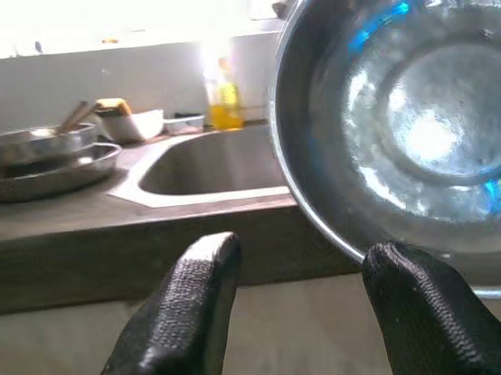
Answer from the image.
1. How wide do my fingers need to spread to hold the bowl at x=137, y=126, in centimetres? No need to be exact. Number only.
5
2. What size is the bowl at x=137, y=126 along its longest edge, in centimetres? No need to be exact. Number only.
12
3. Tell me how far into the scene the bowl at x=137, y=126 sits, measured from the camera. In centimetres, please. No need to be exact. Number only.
74
